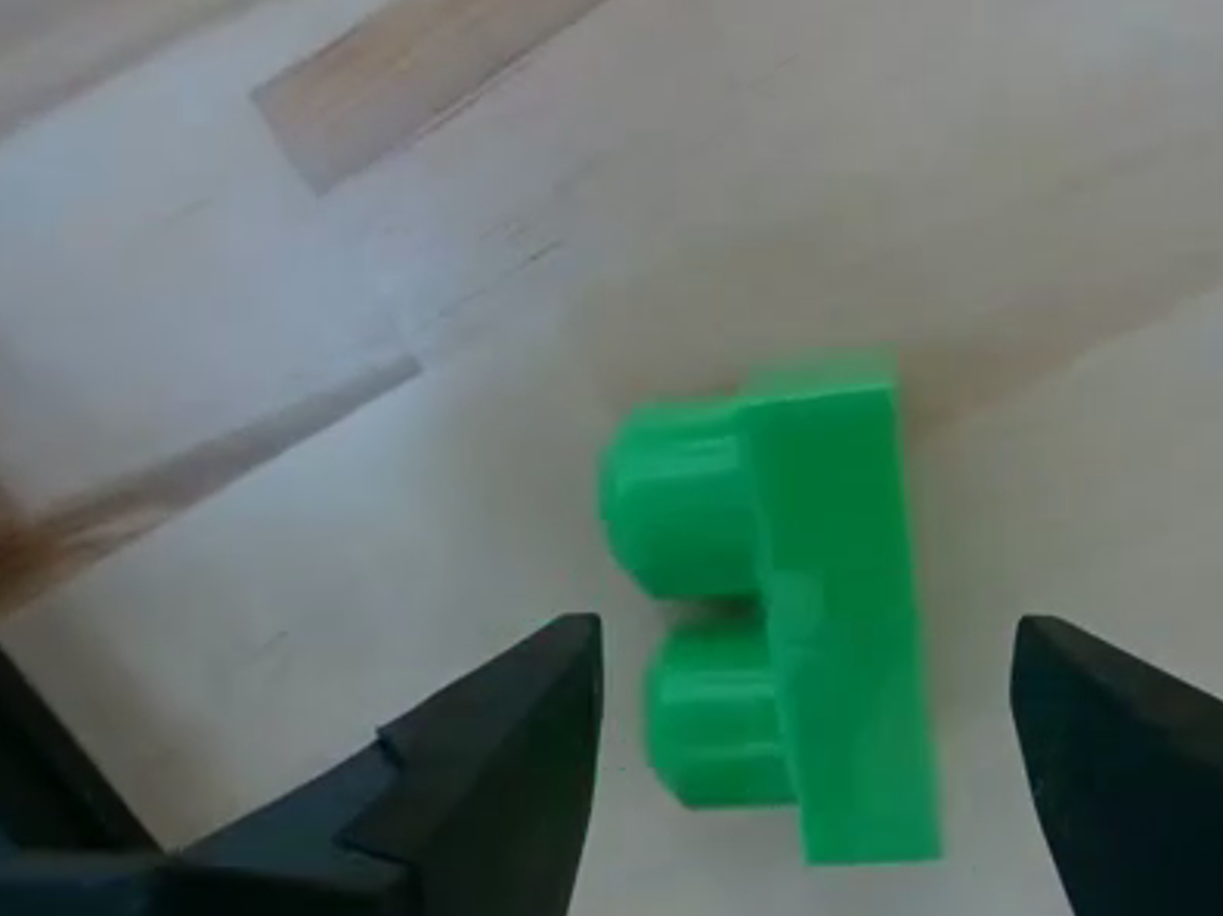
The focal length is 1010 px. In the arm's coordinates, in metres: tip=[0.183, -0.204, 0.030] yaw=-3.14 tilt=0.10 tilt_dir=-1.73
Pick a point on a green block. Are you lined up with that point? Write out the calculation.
Green block: at (787, 614)
Where the gripper would land: (812, 615)
Error right in the picture ~ -0.003 m
Error up in the picture ~ 0.000 m
Picture right, in the arm's axes = (cos(yaw), sin(yaw)) = (cos(-3.14), sin(-3.14)) = (-1.000, -0.002)
Picture up, in the arm's axes = (-sin(yaw), cos(yaw)) = (0.002, -1.000)
Move = error right * picture right + error up * picture up = -0.003 * (-1.000, -0.002) + 0.000 * (0.002, -1.000) = (0.003, 0.000) m
Goal = tip + move = (0.183, -0.204) + (0.003, 0.000) = (0.186, -0.204) m
Length of the move = sqrt(0.003**2 + 0.000**2) = 0.003 m
Lined up (within 0.02 m)? 0.003 < 0.02, so yes
